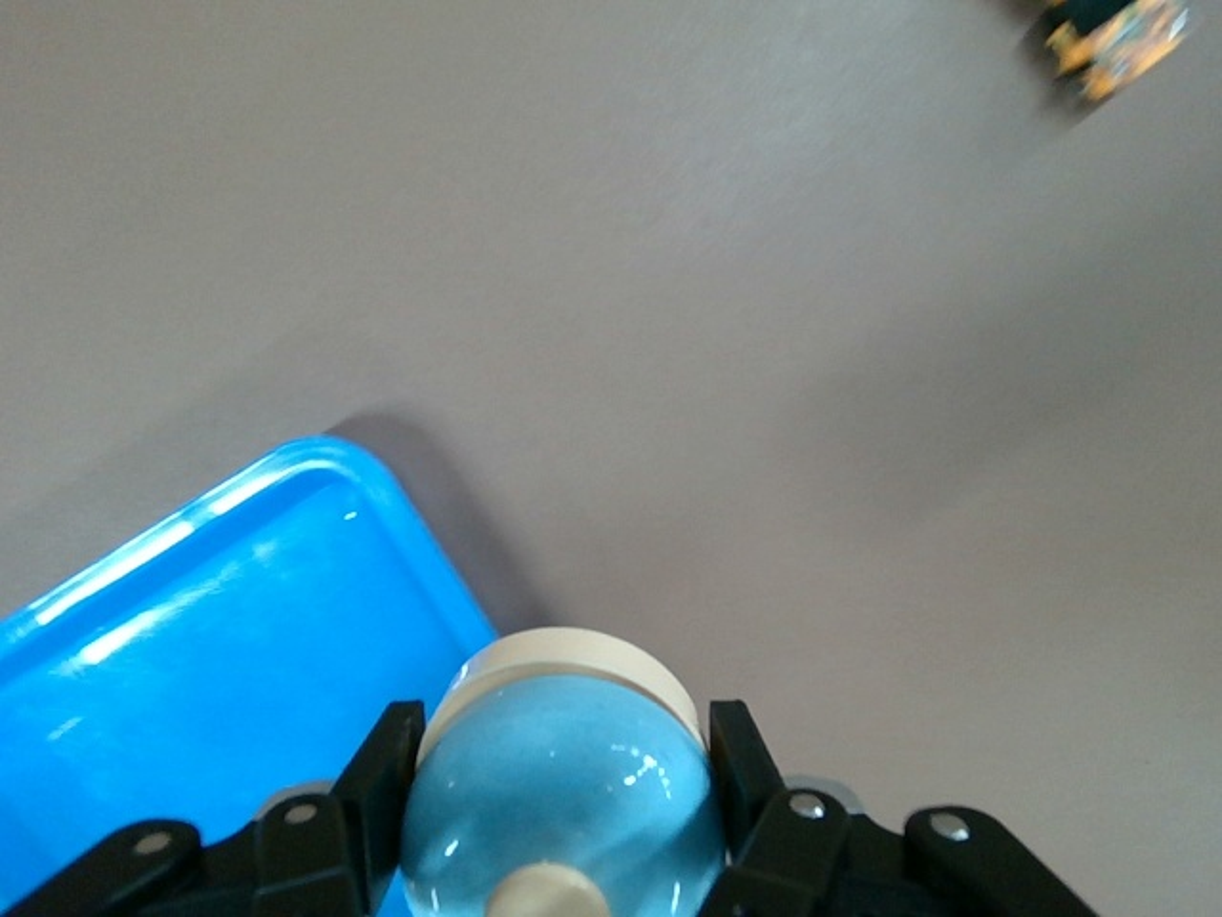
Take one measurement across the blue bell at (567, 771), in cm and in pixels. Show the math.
Real span ≈ 5.2 cm
Endpoints: (417, 771), (709, 771)
Span in the image = 709 - 417 = 292 px
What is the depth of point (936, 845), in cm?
10.0
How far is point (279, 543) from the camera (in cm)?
33.8
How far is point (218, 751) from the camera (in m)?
0.355
